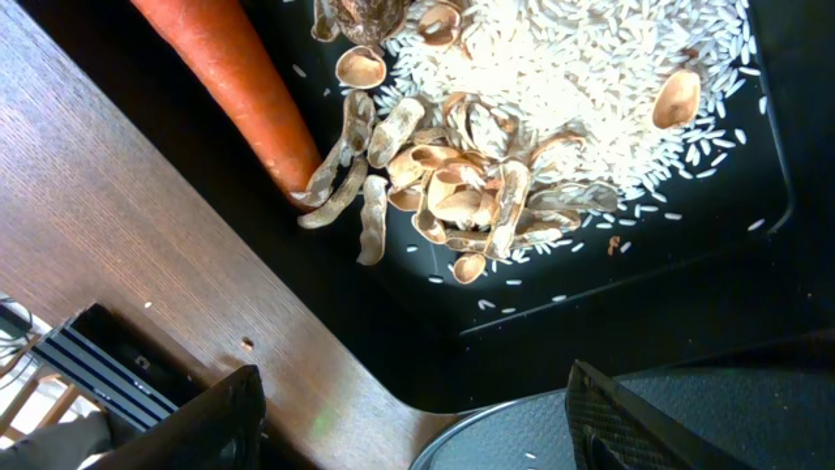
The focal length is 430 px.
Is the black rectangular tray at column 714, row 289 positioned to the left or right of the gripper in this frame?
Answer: The side of the gripper that the black rectangular tray at column 714, row 289 is on is the right.
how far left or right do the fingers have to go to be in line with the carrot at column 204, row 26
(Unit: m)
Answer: With respect to the gripper tips, the lateral displacement of the carrot at column 204, row 26 is 0.067 m to the left.
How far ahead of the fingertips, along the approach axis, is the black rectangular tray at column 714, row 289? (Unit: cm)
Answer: For the fingertips to be even with the black rectangular tray at column 714, row 289, the arm must advance 6.9 cm.
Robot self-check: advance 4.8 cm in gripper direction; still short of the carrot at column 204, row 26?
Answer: yes
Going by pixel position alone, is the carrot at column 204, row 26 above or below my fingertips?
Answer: In the photo, the carrot at column 204, row 26 is above the fingertips.
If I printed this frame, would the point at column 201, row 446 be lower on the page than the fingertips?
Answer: Yes.
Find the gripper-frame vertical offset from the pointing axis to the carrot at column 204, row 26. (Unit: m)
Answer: The up/down offset of the carrot at column 204, row 26 from the tool axis, in the tool frame, is 0.073 m up.
